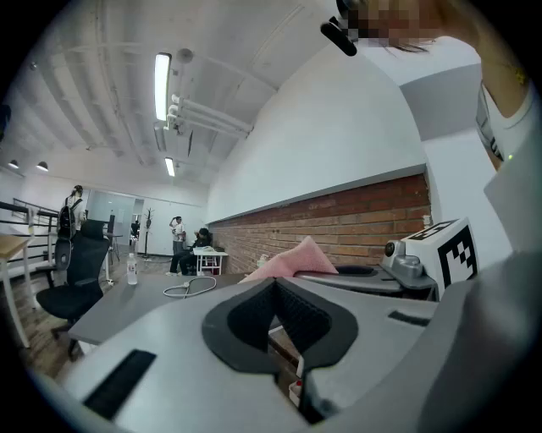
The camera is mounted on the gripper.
- camera depth of point (384, 211): 0.53m
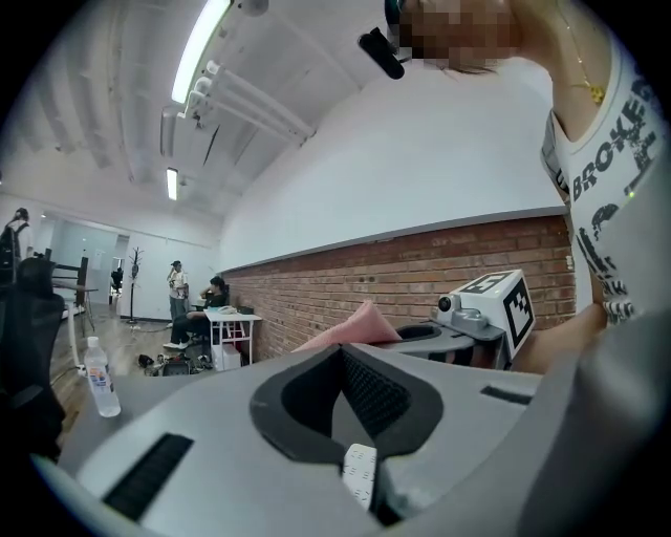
- camera depth of point (399, 356): 0.08m
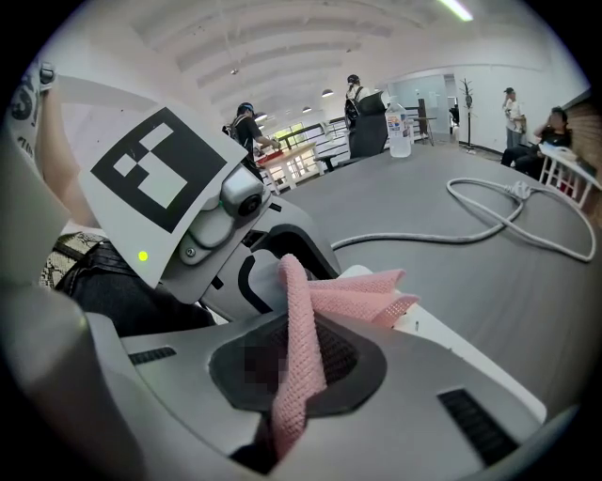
- camera depth of point (387, 167): 0.36m
